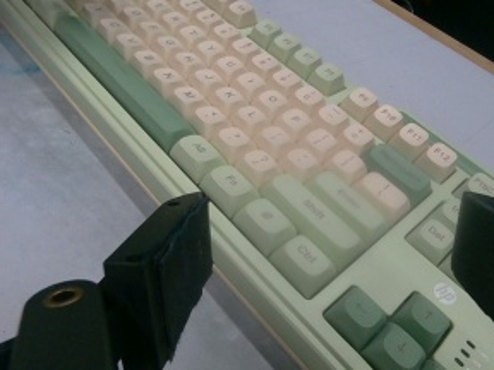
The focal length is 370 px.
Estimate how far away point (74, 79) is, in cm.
19.4
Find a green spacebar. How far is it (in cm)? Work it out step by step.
Pixel: (155, 115)
Opposite edges: (110, 92), (132, 70)
Apparent size = √((132 - 110)² + (92 - 70)²) = 31 px
Actual size ≈ 1.6 cm
Distance = focal length × actual size / apparent size = 370 × 1.6 / 31 = 19.1 cm
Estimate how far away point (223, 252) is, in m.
0.151
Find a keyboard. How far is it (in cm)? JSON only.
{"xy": [235, 120], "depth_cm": 19.3}
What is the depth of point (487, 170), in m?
0.216
